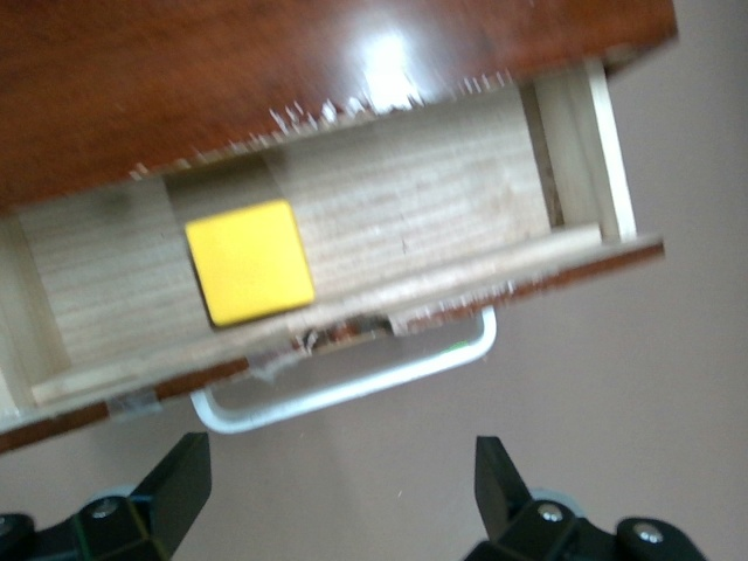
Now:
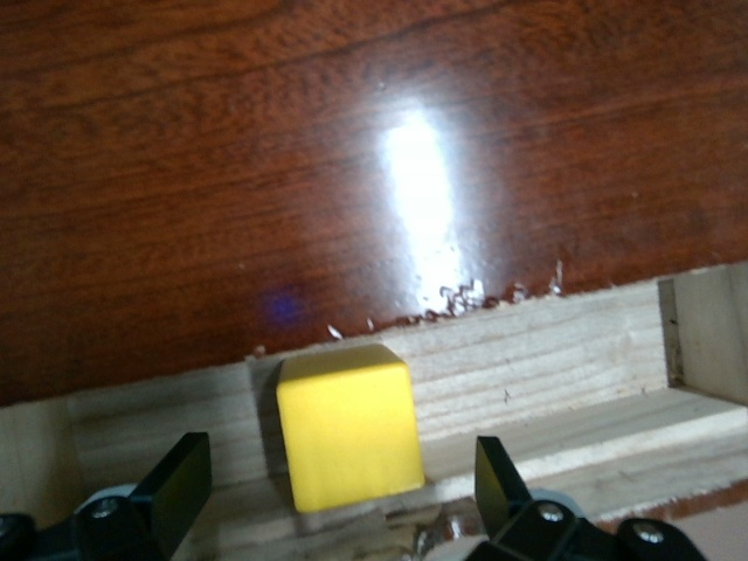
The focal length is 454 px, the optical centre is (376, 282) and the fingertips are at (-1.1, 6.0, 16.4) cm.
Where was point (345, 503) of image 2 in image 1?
[251, 313]
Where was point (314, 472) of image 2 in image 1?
[223, 289]
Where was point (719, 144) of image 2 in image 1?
out of view
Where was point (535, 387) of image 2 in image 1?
[430, 239]
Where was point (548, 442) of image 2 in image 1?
[431, 271]
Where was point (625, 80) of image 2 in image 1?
out of view
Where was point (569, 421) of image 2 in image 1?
[456, 258]
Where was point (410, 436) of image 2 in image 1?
[298, 260]
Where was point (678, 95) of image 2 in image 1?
out of view
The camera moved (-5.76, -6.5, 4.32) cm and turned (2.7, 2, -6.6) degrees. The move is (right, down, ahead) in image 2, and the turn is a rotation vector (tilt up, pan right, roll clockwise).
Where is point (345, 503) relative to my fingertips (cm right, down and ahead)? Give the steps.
Match in image 1: (251, 313)
Lens distortion: small
Without the rotation = (251, 313) rotated by (-2.7, -2, 6.6) degrees = (229, 319)
Shift in y = 319 - 503 = -184 px
Pixels from centre = 319 - 282 = 37 px
Depth = (focal length * move down - pixels from centre * move ahead) / shift = (454 * (-6.5) - 37 * 4.32) / (-184) = (-2951 - 159.84) / (-184) = -3110.84 / (-184) = 16.9 cm
Right of the camera = (x - centre x) * depth / focal length = (345 - 376) * 16.9 / 454 = -1.2 cm
Down from the camera = (y - centre y) * depth / focal length = (503 - 282) * 16.9 / 454 = 8.2 cm
From the fingertips = (right, down, depth) - fingertips = (-1.2, 8.2, 16.9) - (-1.1, 6.0, 16.4) = (-0.1, 2.2, 0.5) cm
Between the fingers? no
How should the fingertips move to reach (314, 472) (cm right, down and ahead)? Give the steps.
Match in image 1: (223, 289)
Lens distortion: small
Without the rotation = (223, 289) rotated by (-2.7, -2, 6.6) degrees = (204, 292)
Shift in y = 292 - 472 = -180 px
Pixels from centre = 292 - 282 = 10 px
Depth = (focal length * move down - pixels from centre * move ahead) / shift = (454 * (-6.5) - 10 * 4.32) / (-180) = (-2951 - 43.2) / (-180) = -2994.2 / (-180) = 16.6 cm
Right of the camera = (x - centre x) * depth / focal length = (314 - 376) * 16.6 / 454 = -2.3 cm
Down from the camera = (y - centre y) * depth / focal length = (472 - 282) * 16.6 / 454 = 6.9 cm
From the fingertips = (right, down, depth) - fingertips = (-2.3, 6.9, 16.6) - (-1.1, 6.0, 16.4) = (-1.2, 0.9, 0.2) cm
Between the fingers? maybe
